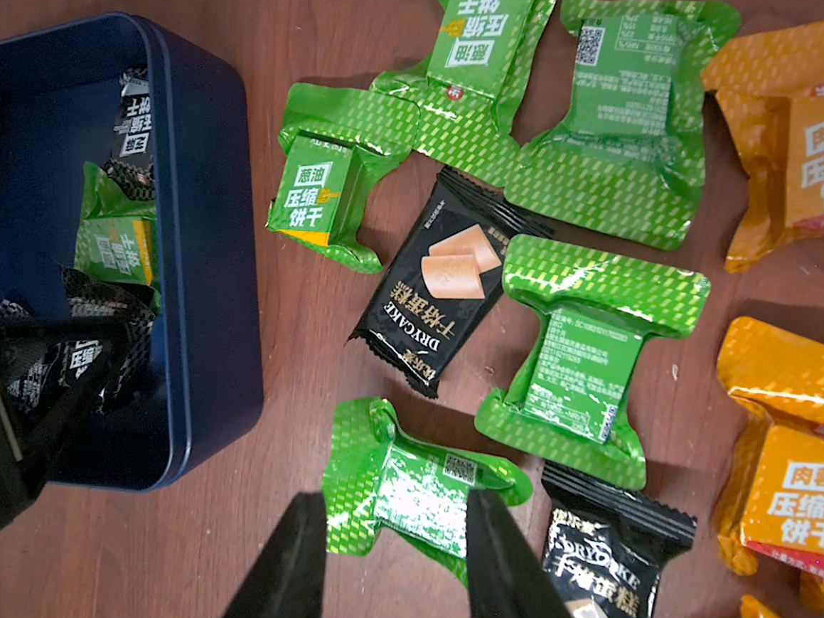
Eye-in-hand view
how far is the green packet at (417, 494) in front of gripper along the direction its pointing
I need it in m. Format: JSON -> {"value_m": 0.072}
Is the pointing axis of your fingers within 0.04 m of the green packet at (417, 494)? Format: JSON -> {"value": false}
